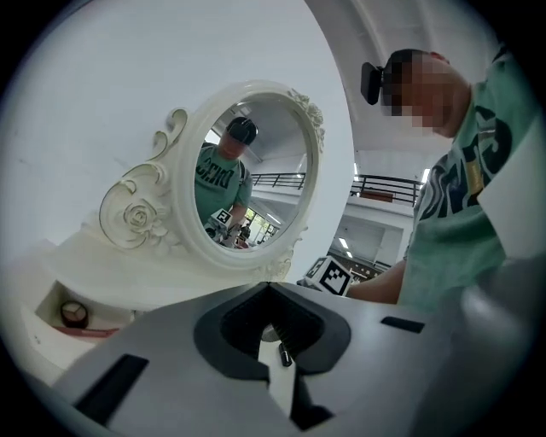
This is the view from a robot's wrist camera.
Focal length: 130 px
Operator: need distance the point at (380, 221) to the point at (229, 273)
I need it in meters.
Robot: 2.979 meters
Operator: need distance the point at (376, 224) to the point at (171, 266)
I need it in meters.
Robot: 3.241 meters
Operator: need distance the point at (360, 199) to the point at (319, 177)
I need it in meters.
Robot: 2.755 meters
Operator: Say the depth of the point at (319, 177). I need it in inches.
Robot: 22.0 inches
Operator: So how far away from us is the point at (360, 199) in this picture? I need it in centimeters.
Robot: 261.2 centimeters
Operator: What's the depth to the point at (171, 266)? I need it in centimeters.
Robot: 24.8 centimeters
